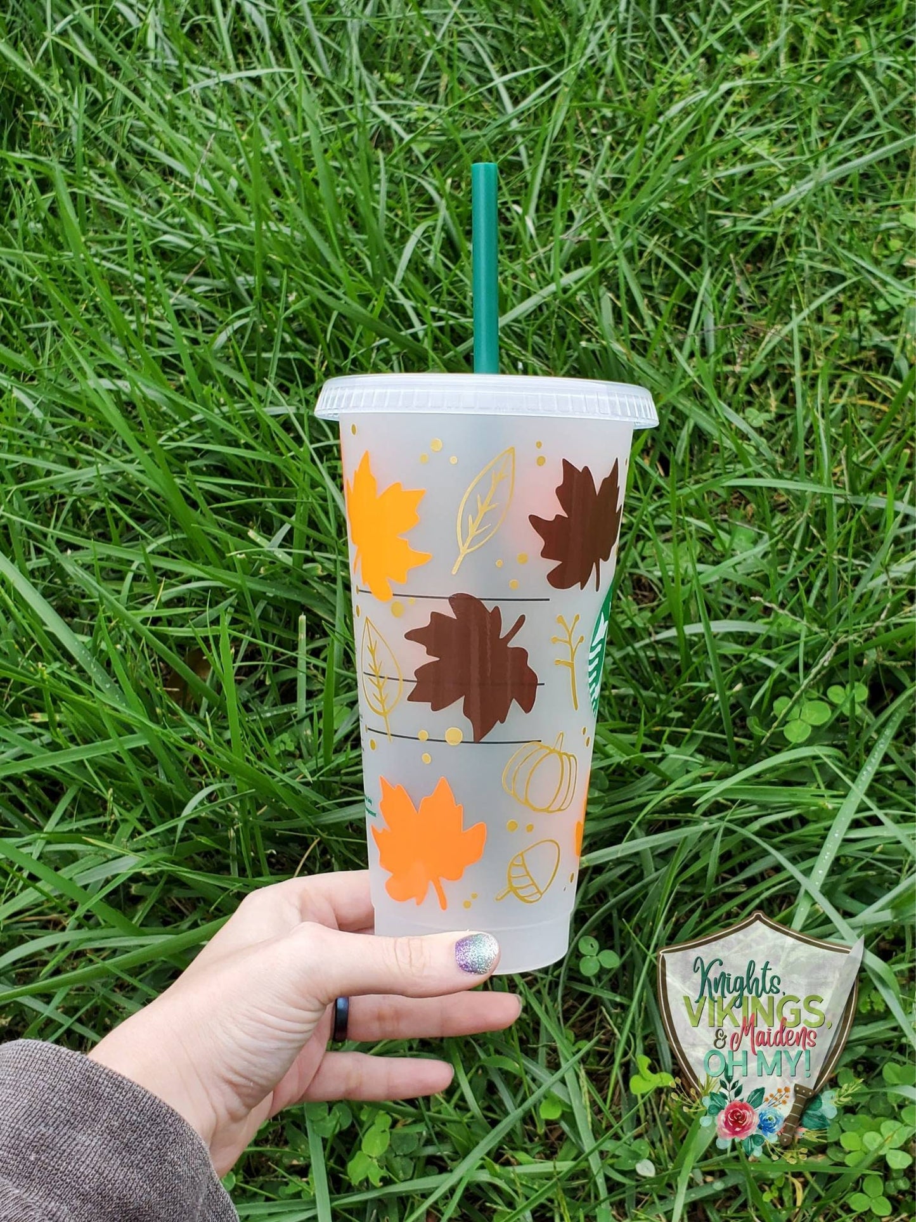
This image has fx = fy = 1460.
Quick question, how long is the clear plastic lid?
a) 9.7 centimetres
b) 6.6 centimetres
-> a
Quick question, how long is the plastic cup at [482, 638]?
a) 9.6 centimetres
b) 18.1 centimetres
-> b
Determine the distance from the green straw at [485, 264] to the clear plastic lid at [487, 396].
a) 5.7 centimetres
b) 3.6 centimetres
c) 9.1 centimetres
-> a
